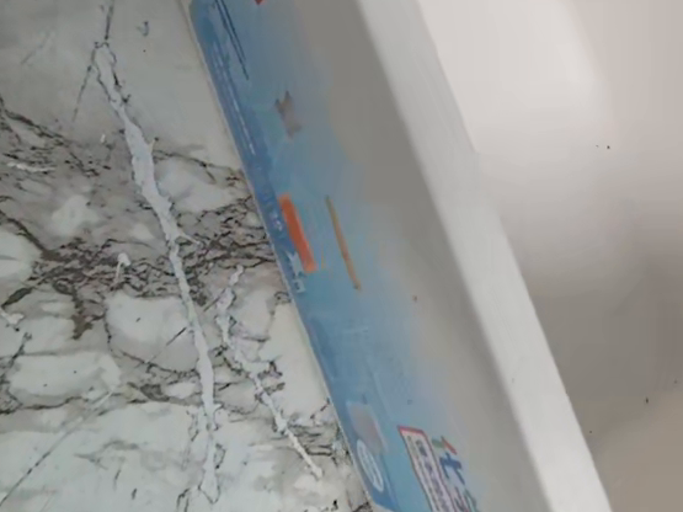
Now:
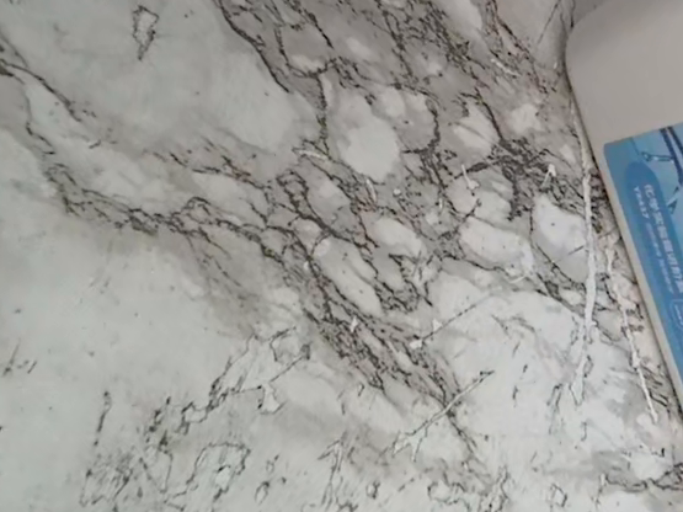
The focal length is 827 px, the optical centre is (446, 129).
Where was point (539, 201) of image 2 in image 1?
[113, 301]
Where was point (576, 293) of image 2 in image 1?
[186, 383]
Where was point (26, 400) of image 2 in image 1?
out of view
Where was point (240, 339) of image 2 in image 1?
out of view
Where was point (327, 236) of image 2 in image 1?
out of view
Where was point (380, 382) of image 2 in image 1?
out of view
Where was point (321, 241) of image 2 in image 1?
out of view
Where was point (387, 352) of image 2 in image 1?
out of view
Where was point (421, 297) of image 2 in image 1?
out of view
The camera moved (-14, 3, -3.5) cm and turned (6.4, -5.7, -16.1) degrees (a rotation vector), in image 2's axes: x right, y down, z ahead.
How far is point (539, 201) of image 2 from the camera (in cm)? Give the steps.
Match in image 1: (113, 301)
Lens distortion: small, but non-square pixels can throw off triangulation
Estimated depth ≈ 32.8 cm
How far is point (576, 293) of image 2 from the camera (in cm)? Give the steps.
Match in image 1: (186, 383)
Lens distortion: small, but non-square pixels can throw off triangulation
Estimated depth ≈ 32.9 cm
